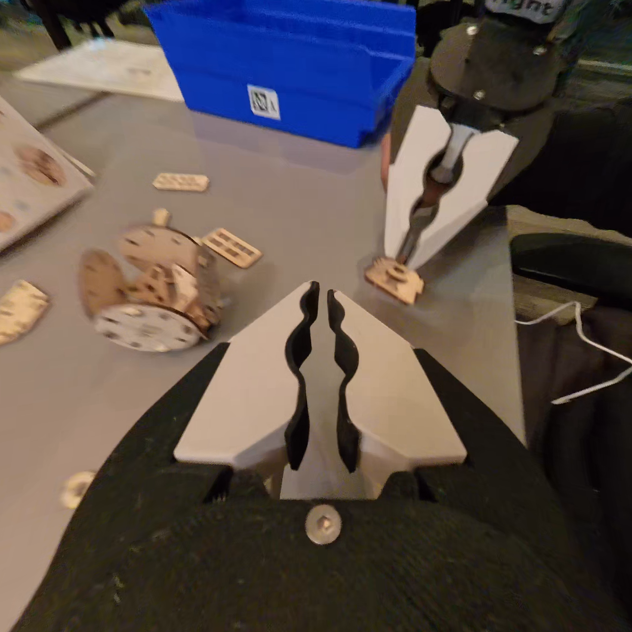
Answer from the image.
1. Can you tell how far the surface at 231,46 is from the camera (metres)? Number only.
0.353
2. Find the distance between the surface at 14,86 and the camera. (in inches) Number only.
19.1
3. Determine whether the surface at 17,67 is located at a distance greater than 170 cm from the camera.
Yes.
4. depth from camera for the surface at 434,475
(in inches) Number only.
2.4
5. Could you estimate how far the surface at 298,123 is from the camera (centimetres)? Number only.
39.6
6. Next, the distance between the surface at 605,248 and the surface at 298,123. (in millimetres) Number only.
405
